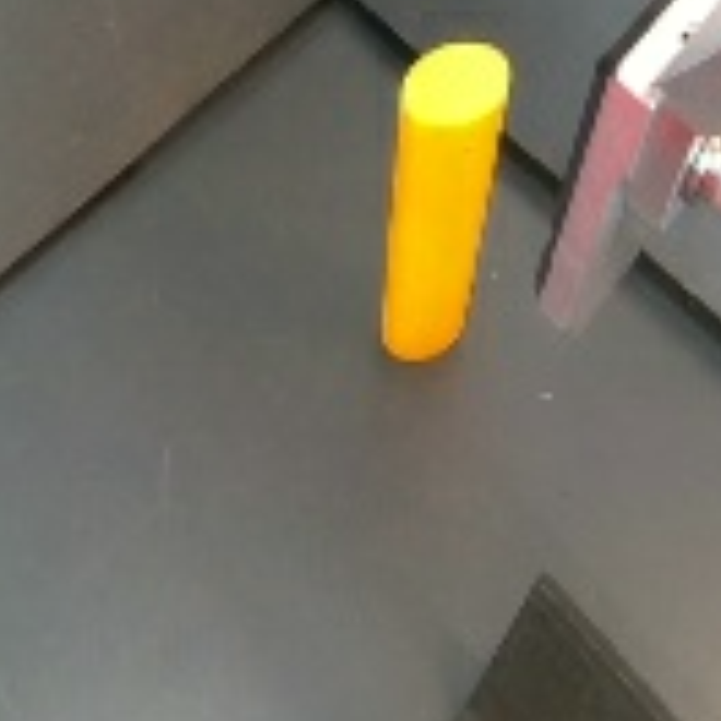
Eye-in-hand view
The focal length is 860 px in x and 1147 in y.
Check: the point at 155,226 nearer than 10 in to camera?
No
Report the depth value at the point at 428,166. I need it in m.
0.254
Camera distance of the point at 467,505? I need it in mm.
308
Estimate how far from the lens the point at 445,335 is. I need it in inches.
12.6
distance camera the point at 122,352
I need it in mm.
325
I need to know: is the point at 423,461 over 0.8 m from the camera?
No
